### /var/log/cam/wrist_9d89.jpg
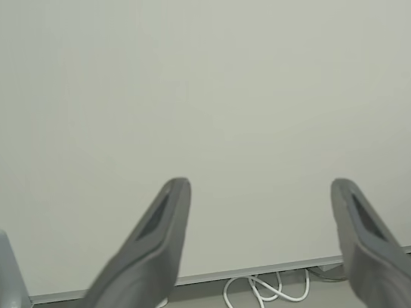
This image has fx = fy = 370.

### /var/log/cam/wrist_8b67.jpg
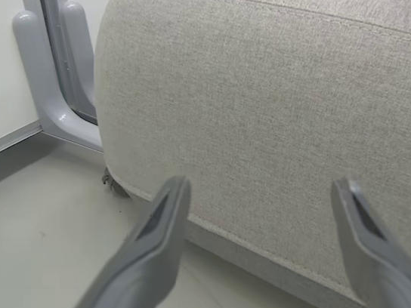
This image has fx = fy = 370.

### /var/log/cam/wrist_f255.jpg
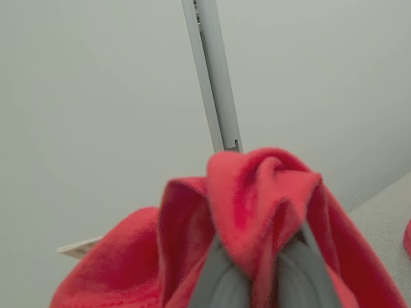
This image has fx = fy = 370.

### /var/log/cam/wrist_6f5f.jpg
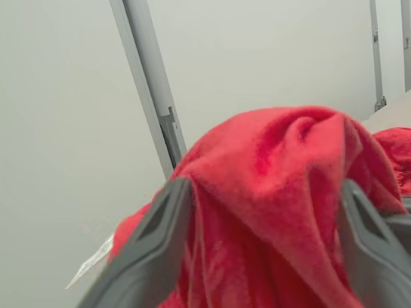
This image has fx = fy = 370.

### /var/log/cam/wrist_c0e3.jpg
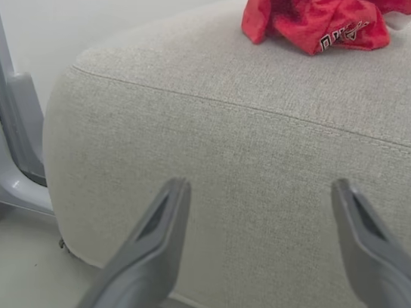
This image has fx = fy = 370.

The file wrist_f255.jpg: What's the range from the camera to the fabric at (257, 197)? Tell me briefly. About 0.083 m.
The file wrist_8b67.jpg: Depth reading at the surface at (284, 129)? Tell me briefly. Roughly 0.269 m.
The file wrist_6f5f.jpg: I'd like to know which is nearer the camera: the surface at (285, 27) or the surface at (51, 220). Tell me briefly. the surface at (51, 220)
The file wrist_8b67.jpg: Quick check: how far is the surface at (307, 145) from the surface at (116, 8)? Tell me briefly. The distance is about 0.217 m.
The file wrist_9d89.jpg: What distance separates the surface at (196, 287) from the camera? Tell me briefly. Looks like 0.894 m.
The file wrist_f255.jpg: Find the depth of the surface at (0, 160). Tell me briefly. 0.583 m.
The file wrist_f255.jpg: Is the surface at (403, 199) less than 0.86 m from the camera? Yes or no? Yes
